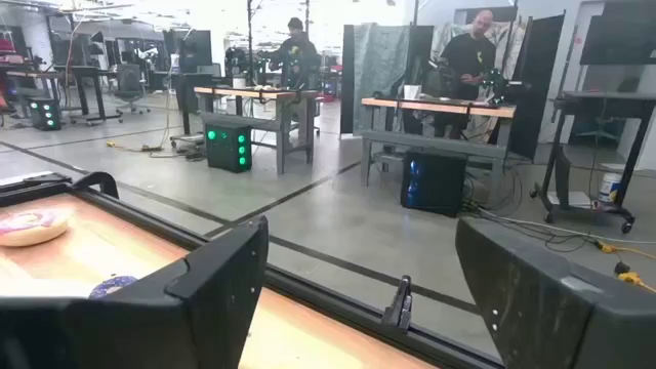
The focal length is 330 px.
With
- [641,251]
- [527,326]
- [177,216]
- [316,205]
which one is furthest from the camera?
[316,205]

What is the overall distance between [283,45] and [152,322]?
4.18m

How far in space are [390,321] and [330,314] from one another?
0.07m

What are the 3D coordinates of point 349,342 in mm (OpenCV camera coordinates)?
(21, 155, 321)

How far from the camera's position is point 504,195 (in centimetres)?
314.1

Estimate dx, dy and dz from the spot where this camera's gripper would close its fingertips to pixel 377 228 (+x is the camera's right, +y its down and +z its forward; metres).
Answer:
(0.398, 0.341, 2.584)

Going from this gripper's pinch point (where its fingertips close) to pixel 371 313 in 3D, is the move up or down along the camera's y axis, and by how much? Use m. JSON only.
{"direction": "down", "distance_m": 0.116}

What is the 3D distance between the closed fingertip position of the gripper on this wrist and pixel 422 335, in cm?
25.6

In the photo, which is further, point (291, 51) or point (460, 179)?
point (291, 51)

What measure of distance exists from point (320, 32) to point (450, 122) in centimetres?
217.6

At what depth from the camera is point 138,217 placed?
531 millimetres

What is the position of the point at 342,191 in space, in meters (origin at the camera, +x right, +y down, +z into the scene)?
(0.162, 0.077, 3.472)

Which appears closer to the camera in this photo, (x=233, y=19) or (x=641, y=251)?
(x=641, y=251)

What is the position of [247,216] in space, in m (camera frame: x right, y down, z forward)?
(-0.677, 0.280, 2.811)

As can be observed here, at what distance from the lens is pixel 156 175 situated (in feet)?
12.15

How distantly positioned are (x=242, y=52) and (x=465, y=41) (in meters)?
2.56

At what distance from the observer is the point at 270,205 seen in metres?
3.05

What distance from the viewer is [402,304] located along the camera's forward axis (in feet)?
1.10

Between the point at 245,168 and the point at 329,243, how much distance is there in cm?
215.0

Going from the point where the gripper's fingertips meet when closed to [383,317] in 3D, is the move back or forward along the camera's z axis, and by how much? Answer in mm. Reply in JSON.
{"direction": "forward", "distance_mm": 222}

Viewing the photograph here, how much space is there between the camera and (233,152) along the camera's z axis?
4.09 meters

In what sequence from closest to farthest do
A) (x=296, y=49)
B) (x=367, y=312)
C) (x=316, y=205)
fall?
(x=367, y=312), (x=316, y=205), (x=296, y=49)

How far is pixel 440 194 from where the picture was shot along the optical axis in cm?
300.9

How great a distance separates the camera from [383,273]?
208.5cm

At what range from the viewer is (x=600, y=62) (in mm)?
2308

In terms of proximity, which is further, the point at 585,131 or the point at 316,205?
the point at 585,131

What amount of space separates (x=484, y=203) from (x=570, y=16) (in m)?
2.14
